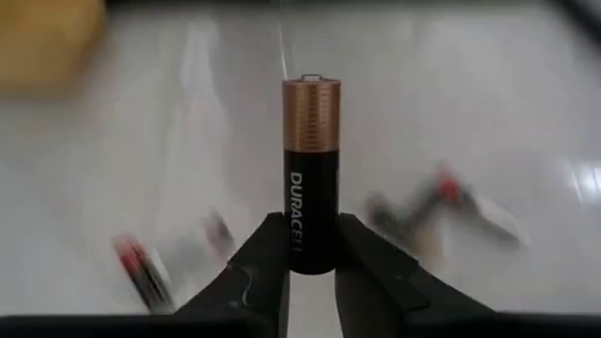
Q1. I want to know how far the point at (430, 158) is from the camera. Report lengths in cm. Format: JSON
A1. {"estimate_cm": 30.6}

Q2. Estimate the distance that separates the point at (7, 129) and the point at (207, 4). Report lengths in cm. Format: JSON
A2. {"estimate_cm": 25.4}

Q3. How far off is the point at (309, 47) from whoever took this picture (cm)? Format: JSON
A3. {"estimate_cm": 40.0}

Q4. How far away does the point at (14, 94) sit from the point where this was shot (cm)? Format: JSON
A4. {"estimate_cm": 33.9}

Q5. How far is the point at (430, 158) located from the point at (220, 203) (cm)? Format: JSON
A5. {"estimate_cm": 15.9}

